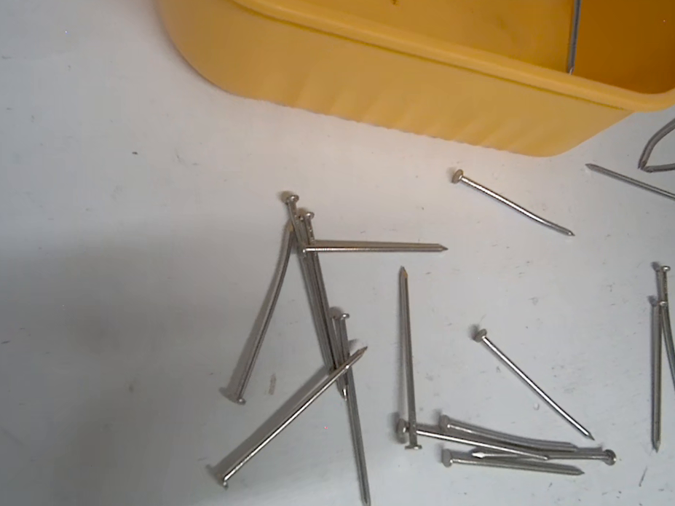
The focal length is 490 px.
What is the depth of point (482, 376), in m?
0.22
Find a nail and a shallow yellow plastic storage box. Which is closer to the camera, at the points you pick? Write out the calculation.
Nail: pixel (481, 335), depth ~ 22.3 cm
Shallow yellow plastic storage box: pixel (379, 5), depth ~ 24.8 cm
Depths: 22.3 < 24.8
Answer: nail
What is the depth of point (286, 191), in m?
0.21
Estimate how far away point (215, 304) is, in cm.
19.1
